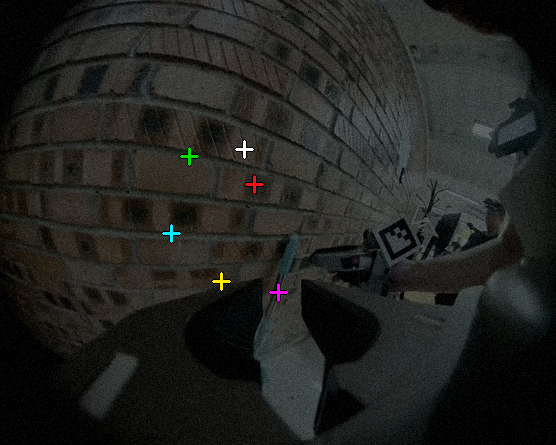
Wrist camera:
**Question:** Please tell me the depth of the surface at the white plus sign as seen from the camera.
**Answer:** around 0.178 m

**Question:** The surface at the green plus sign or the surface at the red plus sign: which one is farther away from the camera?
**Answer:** the surface at the red plus sign

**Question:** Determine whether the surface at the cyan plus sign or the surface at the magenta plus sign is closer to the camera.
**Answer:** the surface at the cyan plus sign

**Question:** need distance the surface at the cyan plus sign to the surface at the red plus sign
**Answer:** around 0.152 m

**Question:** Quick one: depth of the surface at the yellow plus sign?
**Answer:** around 0.247 m

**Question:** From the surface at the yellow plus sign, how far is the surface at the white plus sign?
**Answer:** around 0.255 m

